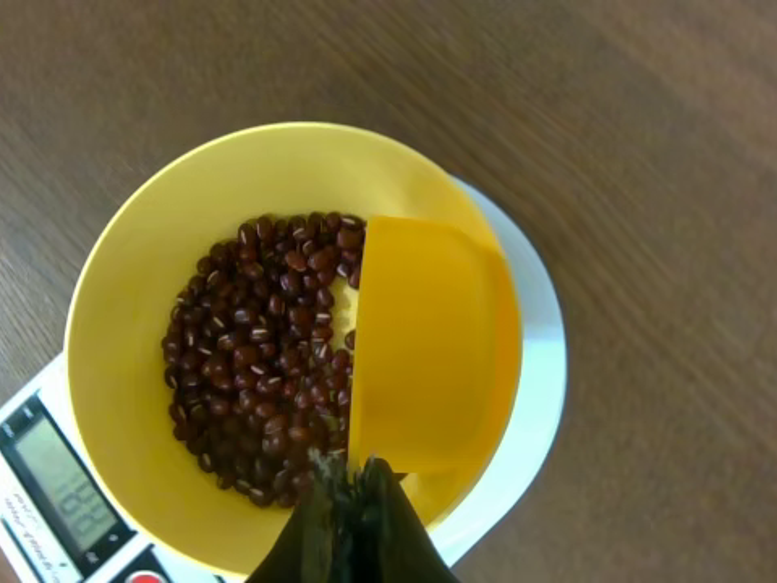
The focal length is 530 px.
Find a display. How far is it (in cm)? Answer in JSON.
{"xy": [83, 512], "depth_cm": 19.0}
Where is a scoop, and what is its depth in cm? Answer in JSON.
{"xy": [439, 318], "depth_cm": 11.1}
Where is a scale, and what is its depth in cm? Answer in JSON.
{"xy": [68, 541], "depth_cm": 18.9}
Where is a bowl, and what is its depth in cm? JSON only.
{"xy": [285, 169], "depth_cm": 16.2}
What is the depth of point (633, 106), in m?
0.24
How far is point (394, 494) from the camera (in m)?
0.08
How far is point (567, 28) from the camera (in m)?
0.25
